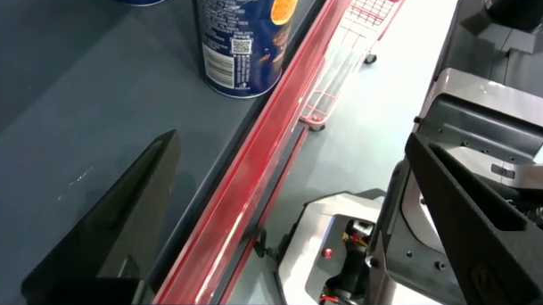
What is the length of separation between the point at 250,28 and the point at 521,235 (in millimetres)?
158

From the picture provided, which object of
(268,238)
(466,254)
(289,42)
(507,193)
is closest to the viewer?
(466,254)

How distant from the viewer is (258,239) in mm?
1071

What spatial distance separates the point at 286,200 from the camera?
1158 millimetres

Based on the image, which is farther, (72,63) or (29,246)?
(72,63)

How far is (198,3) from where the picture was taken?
0.173 metres

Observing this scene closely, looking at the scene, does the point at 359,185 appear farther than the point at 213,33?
Yes

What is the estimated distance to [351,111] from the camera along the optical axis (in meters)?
1.379

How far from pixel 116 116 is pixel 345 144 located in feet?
3.865

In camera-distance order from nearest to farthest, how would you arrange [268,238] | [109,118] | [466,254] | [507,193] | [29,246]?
[466,254]
[29,246]
[109,118]
[507,193]
[268,238]

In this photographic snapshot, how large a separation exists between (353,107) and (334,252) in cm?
71.5

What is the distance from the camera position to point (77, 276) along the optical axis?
6.8 centimetres

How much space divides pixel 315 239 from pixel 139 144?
84.2 cm

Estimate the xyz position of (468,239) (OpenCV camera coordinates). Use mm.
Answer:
(60, 27, 89)

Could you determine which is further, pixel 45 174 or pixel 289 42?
pixel 289 42

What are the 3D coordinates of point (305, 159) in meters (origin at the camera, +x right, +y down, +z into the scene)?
(0.142, 0.030, 1.242)

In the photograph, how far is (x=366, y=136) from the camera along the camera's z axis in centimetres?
134.6

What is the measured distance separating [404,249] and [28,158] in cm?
35.7

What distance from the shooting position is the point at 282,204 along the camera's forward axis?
1146 mm

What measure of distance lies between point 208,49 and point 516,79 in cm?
44.5

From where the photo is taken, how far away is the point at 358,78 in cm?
146.5

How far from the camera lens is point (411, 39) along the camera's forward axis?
1648 mm

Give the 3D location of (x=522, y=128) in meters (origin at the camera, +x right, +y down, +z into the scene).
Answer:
(0.328, -0.031, 0.382)
